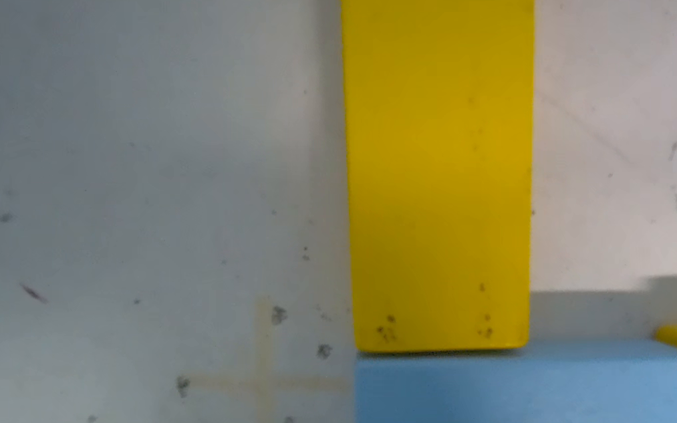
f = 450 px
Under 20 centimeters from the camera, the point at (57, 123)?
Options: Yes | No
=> Yes
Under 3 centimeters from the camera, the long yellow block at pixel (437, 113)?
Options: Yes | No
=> No
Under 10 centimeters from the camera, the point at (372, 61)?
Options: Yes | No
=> Yes
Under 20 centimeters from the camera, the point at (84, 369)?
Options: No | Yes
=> Yes
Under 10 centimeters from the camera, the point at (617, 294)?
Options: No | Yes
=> Yes
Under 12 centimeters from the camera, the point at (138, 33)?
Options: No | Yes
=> Yes
